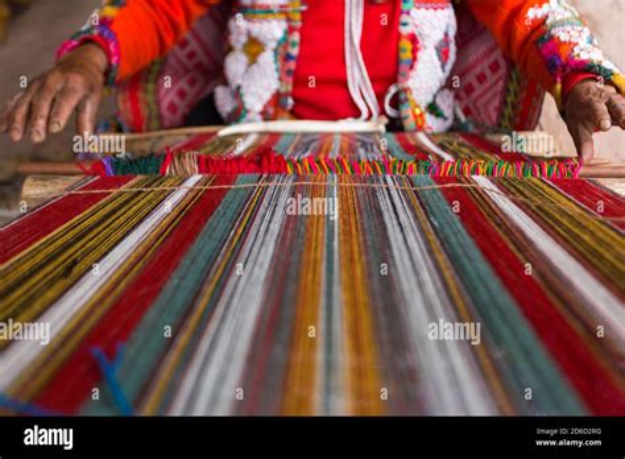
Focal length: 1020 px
How much distance separates the camera from the blue thread at pixel 112,377?
That's 811 millimetres.

Distance of the woven textile at pixel 343,157 from the lens?
That's 1258 millimetres.

